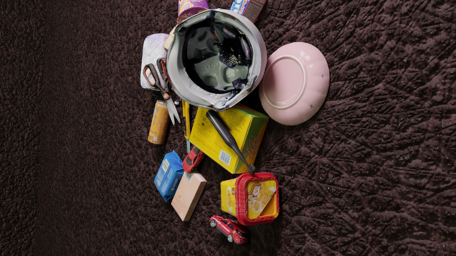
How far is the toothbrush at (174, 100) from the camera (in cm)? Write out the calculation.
Edges: (152, 95), (180, 102)
True span across the line of sight ≈ 10.2 cm
Span in pixels = √((180 - 152)² + (102 - 95)²) = 29 px
Focal length ≈ 330 px
Distance = focal length × true span / span in pixels = 330 × 10.2 / 29 = 116.1 cm
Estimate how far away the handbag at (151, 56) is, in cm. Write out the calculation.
Edges: (156, 33), (151, 89)
True span across the line of sight ≈ 19.8 cm
Span in pixels = √((156 - 151)² + (89 - 33)²) = 56 px
Distance = focal length × true span / span in pixels = 330 × 19.8 / 56 = 116.7 cm
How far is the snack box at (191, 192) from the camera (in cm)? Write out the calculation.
Edges: (198, 172), (178, 216)
True span across the line of sight ≈ 14.9 cm
Span in pixels = √((198 - 178)² + (216 - 172)²) = 48 px
Distance = focal length × true span / span in pixels = 330 × 14.9 / 48 = 102.4 cm
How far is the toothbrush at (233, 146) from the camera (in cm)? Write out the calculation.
Edges: (208, 110), (254, 174)
True span across the line of sight ≈ 18.8 cm
Span in pixels = √((254 - 208)² + (174 - 110)²) = 79 px
Distance = focal length × true span / span in pixels = 330 × 18.8 / 79 = 78.5 cm
